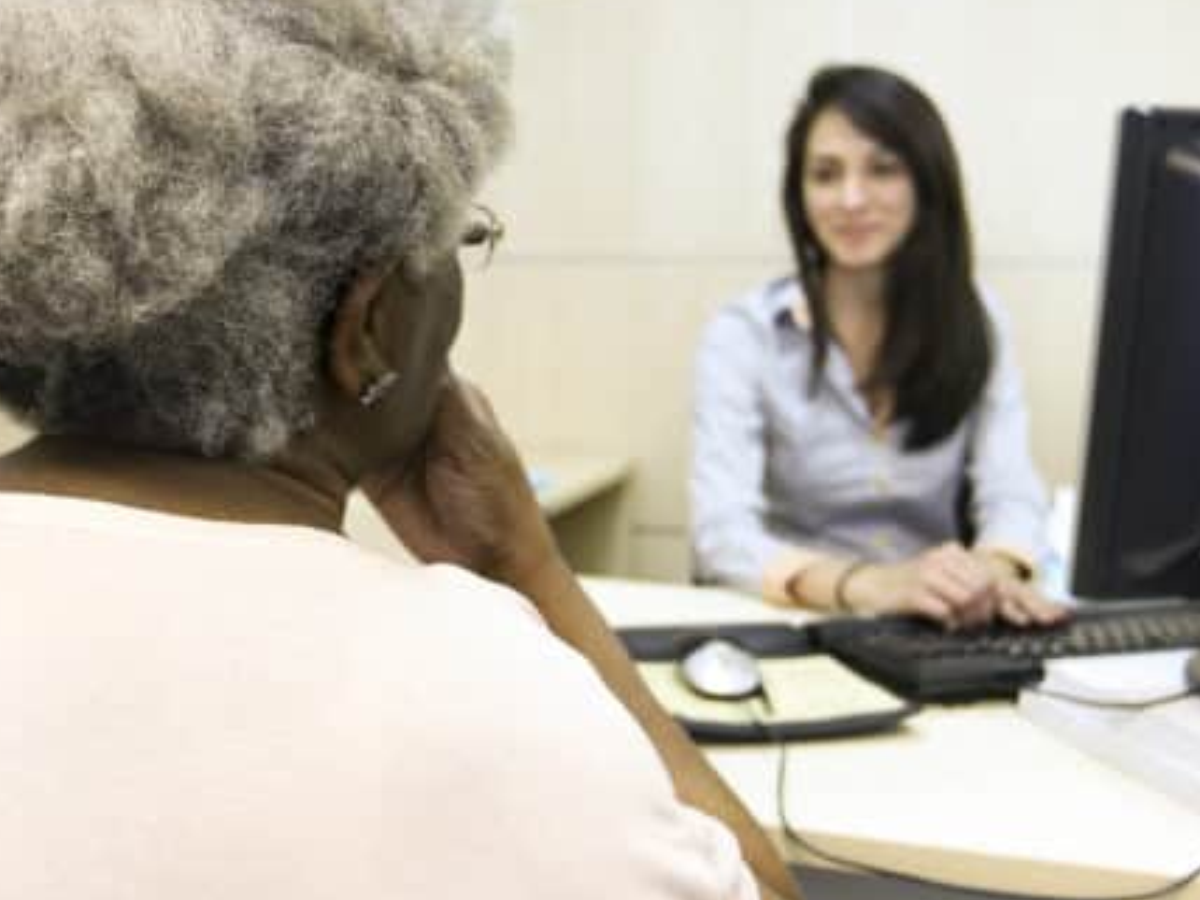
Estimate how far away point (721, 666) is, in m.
1.18
